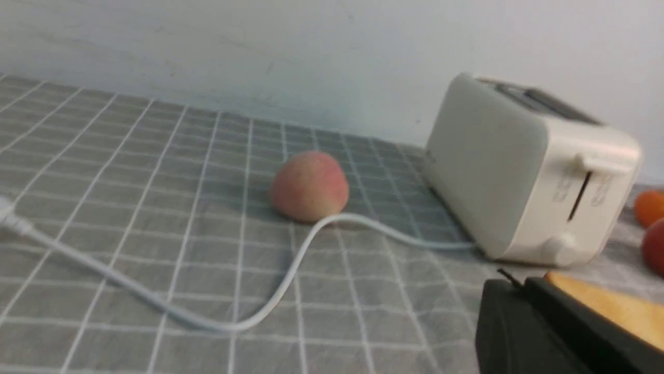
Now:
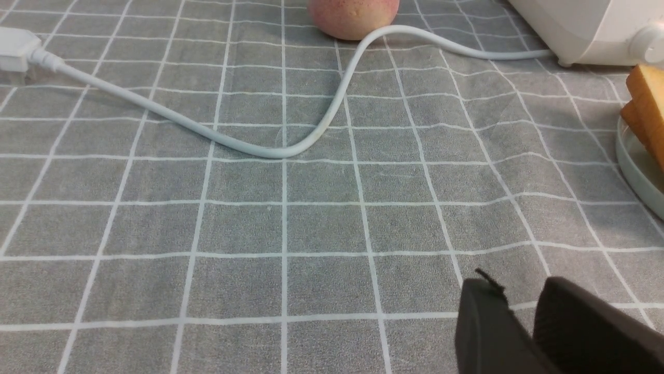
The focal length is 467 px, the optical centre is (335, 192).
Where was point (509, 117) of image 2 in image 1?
[442, 304]
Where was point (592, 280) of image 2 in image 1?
out of view
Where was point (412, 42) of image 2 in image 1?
[359, 227]
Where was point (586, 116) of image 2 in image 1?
hidden
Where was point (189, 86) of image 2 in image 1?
[150, 254]
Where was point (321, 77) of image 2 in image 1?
[276, 254]
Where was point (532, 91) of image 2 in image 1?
[462, 281]
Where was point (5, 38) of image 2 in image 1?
out of view
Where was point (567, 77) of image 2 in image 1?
[492, 270]
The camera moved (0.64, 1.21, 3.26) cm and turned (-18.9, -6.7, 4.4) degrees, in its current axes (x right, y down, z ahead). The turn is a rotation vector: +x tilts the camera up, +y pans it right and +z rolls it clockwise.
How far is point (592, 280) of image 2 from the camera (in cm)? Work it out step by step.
Match in image 1: out of view, so can't triangulate
Depth ~ 26.4 cm
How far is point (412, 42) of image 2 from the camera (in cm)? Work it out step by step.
Match in image 1: (359, 227)
Lens distortion: small
Corrected for the turn = (359, 227) rotated by (18.9, 6.7, -4.4) degrees = (413, 65)
Parallax in y = 65 - 42 = 23 px
Pixels from centre = 65 - 192 = -127 px
Depth = (focal length * move down - pixels from centre * move ahead) / parallax = (467 * 1.21 - (-127) * 3.26) / 23 = (565.07 - (-414.02)) / 23 = 979.09 / 23 = 42.6 cm
